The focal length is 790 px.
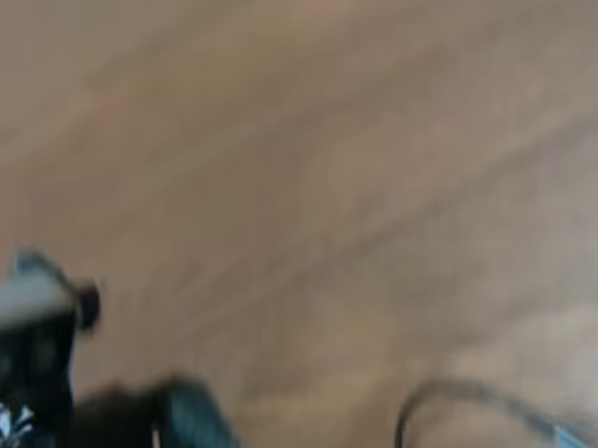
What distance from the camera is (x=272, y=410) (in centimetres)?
57.6

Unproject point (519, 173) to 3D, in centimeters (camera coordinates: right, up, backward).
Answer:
(14.3, 3.3, -49.4)

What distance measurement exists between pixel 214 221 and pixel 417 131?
0.667 feet

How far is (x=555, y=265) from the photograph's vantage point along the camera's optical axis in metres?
0.462

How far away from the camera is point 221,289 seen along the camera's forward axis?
2.114 feet

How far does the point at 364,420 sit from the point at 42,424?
24.5 cm

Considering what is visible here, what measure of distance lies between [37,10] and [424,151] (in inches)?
16.70

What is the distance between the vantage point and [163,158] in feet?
2.442

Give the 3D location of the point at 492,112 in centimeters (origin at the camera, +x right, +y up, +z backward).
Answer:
(13.2, 7.6, -52.0)

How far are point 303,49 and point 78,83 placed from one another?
12.53 inches

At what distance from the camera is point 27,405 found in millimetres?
327

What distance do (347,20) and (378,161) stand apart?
137 mm

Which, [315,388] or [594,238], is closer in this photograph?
[594,238]

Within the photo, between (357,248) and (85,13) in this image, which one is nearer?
(357,248)

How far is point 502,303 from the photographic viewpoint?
0.478 metres

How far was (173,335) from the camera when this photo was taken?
66.6 centimetres

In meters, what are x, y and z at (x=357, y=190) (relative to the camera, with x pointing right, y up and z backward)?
(0.044, 0.026, -0.581)

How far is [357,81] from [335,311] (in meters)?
0.180

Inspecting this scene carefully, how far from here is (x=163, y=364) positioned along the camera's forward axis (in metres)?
0.666

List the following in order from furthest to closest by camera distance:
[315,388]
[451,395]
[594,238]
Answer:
1. [315,388]
2. [451,395]
3. [594,238]

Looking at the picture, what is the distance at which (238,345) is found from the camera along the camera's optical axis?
0.616 metres

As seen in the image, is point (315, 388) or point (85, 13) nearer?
point (315, 388)

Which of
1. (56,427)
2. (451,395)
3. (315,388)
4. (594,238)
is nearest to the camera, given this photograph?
(56,427)
